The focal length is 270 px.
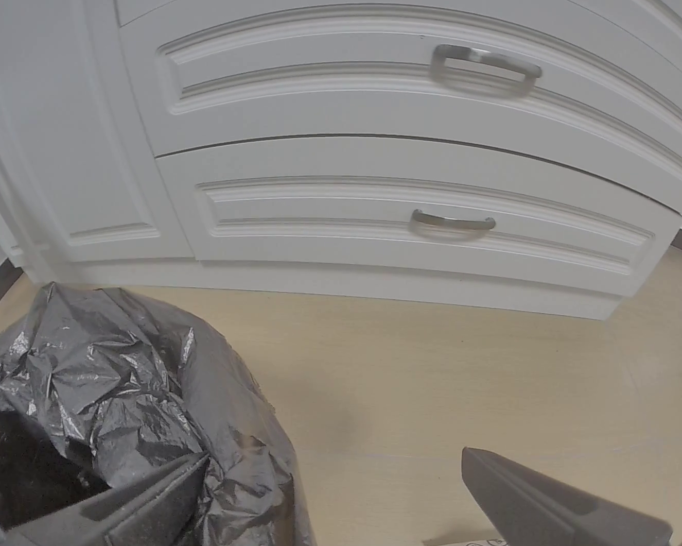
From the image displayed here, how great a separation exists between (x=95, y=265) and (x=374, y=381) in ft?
2.13

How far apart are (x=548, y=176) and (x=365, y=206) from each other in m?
0.23

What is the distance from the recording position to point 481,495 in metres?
0.07

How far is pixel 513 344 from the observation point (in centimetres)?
37.7

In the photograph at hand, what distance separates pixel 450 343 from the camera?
38.4 cm

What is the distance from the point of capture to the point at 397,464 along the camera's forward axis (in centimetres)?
25.3

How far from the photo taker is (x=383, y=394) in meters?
0.33

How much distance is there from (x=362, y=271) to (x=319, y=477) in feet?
0.97

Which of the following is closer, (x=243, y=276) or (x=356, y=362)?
(x=356, y=362)

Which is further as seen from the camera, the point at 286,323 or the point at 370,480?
the point at 286,323

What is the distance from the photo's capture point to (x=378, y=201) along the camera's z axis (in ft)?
1.10

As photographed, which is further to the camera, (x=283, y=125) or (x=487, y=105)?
(x=283, y=125)

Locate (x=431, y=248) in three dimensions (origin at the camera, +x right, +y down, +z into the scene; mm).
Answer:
(126, -37, 367)

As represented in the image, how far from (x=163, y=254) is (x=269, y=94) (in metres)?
0.33

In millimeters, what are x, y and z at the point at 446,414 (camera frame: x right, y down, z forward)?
(137, 177, 298)

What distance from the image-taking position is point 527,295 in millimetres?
403

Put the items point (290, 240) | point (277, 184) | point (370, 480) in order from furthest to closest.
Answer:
point (290, 240), point (277, 184), point (370, 480)

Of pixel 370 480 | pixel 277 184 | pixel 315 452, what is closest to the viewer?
pixel 370 480

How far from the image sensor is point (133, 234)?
409mm

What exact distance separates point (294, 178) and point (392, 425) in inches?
12.99

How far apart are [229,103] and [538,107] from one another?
1.095ft

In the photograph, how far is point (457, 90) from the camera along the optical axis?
240mm

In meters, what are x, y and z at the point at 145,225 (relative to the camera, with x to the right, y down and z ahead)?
(-0.331, -0.093, 0.397)
